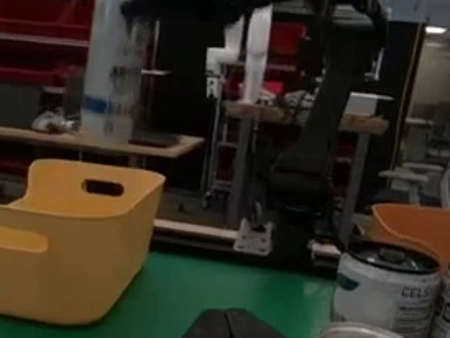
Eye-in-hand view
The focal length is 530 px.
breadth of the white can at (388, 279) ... 2 inches
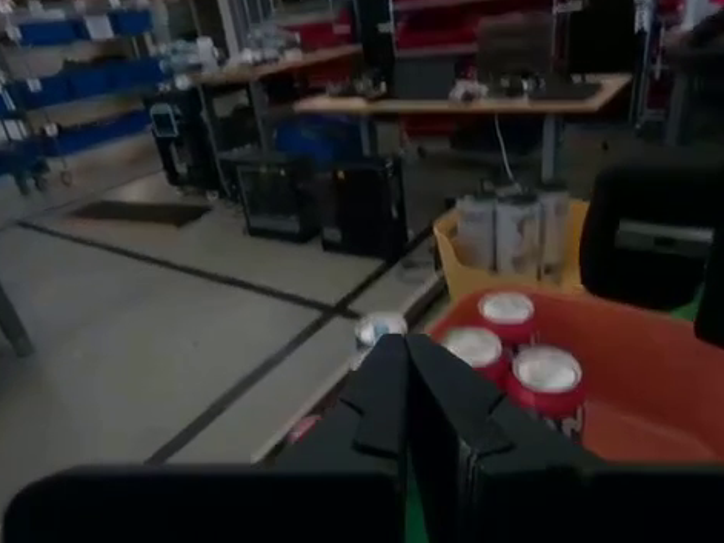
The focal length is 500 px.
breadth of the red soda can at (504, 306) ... 2 inches
